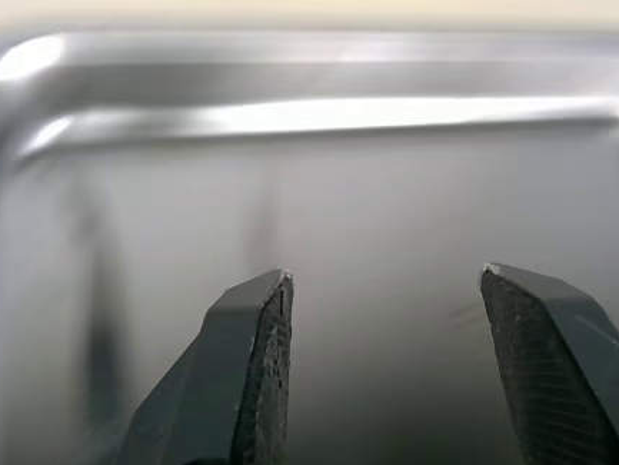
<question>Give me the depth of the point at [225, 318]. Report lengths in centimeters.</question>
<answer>The depth is 7.5 centimeters.</answer>
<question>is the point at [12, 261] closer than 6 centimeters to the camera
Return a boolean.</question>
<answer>False</answer>
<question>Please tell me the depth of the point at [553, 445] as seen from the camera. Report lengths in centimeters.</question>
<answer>7.1 centimeters.</answer>
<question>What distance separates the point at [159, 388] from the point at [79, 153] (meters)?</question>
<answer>The distance is about 0.129 meters.</answer>
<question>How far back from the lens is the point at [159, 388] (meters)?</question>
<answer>About 0.066 meters from the camera.</answer>
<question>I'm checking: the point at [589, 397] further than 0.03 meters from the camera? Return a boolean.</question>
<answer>True</answer>
